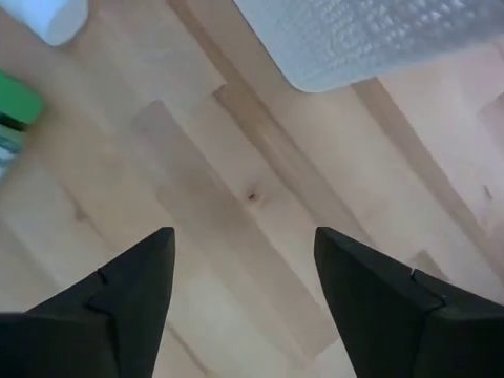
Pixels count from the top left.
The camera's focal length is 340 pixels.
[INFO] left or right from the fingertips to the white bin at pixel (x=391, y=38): right
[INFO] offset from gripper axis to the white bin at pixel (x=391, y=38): right: 4.4 cm, then up: 6.3 cm
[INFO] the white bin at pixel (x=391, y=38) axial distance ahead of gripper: 2.4 cm
